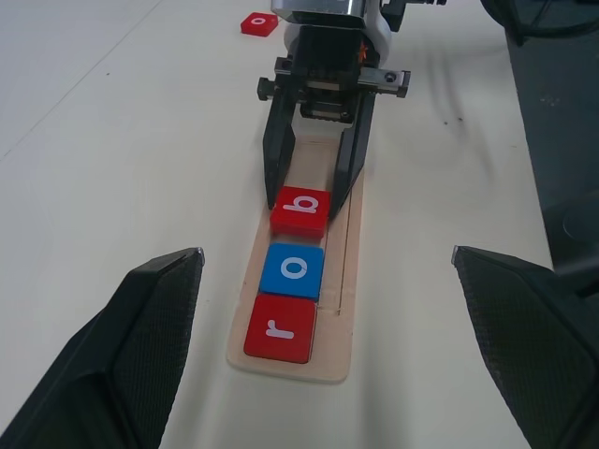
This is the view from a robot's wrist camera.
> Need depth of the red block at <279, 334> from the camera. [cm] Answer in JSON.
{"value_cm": 19.1}
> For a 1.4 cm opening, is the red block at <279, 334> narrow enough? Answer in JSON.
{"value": false}
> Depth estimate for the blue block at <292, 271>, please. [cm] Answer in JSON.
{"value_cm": 20.8}
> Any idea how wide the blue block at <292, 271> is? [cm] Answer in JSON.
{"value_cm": 3.3}
